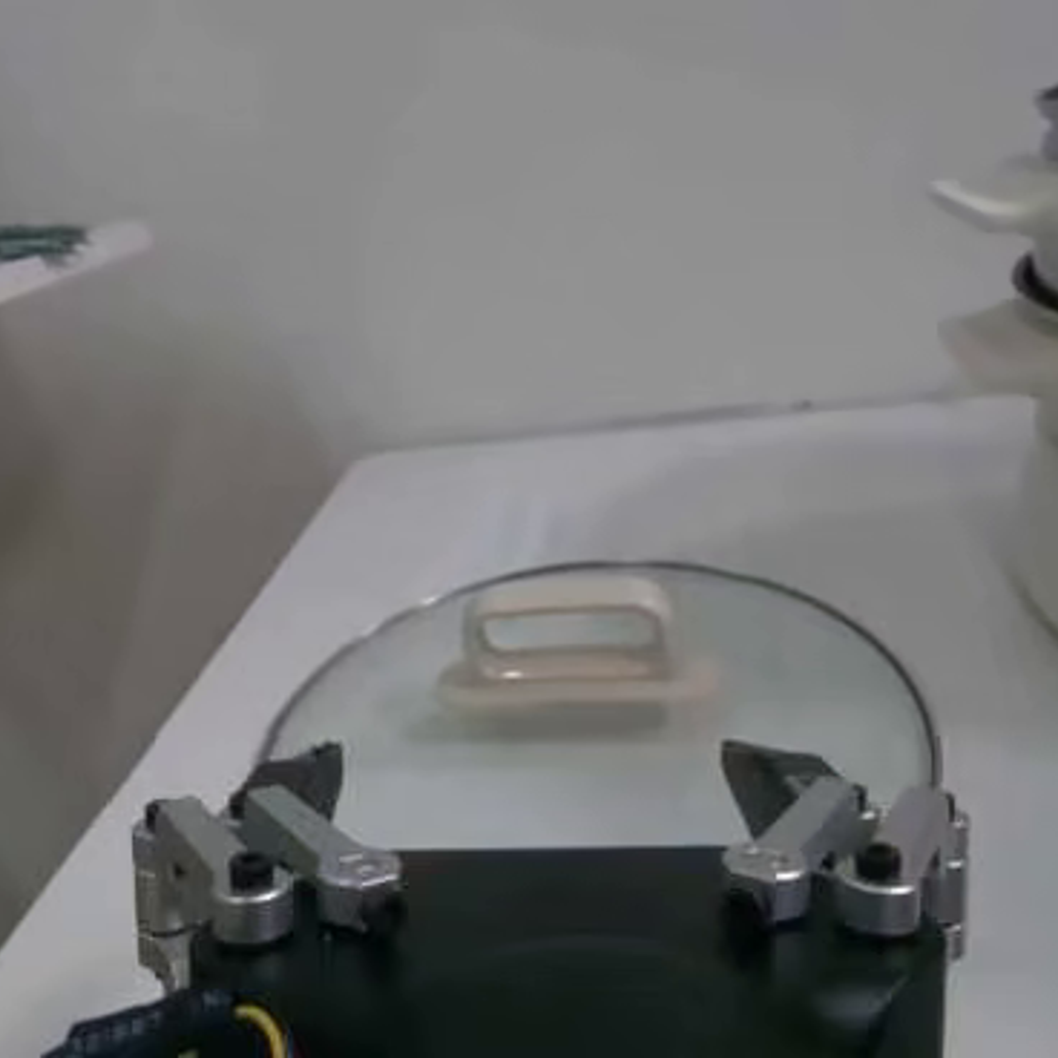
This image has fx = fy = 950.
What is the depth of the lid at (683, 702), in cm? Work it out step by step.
Real span ≈ 28.6 cm
Edges: (285, 712), (917, 697)
Span in the image = sqrt((917 - 285)^2 + (712 - 697)^2) = 632 px
Depth = focal length * real span / span in the image = 950 * 28.6 / 632 = 43.0 cm
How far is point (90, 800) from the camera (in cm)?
104.1
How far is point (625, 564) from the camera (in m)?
0.543
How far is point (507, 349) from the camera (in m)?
0.741
